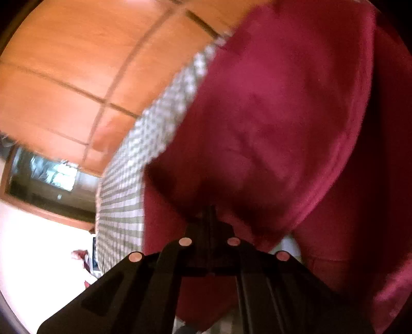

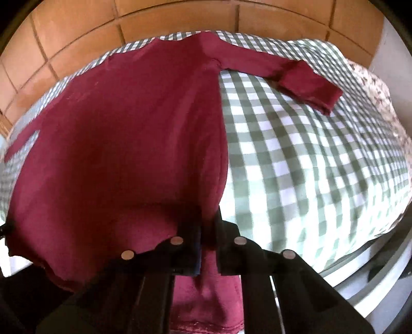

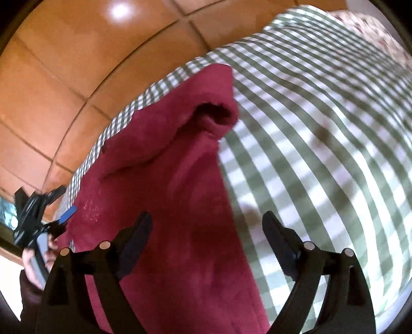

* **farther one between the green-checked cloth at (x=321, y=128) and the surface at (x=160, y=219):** the surface at (x=160, y=219)
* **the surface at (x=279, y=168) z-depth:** 0.13 meters
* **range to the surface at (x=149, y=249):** 0.15 meters
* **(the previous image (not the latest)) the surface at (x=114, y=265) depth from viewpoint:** 0.06 meters
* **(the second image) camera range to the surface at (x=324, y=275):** 0.11 meters
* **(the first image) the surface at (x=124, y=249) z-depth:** 0.28 meters
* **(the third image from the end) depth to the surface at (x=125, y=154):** 0.42 meters
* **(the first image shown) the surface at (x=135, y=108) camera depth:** 0.46 meters
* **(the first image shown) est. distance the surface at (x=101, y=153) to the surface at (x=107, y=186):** 0.34 meters
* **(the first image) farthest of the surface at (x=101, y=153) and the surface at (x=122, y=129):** the surface at (x=101, y=153)
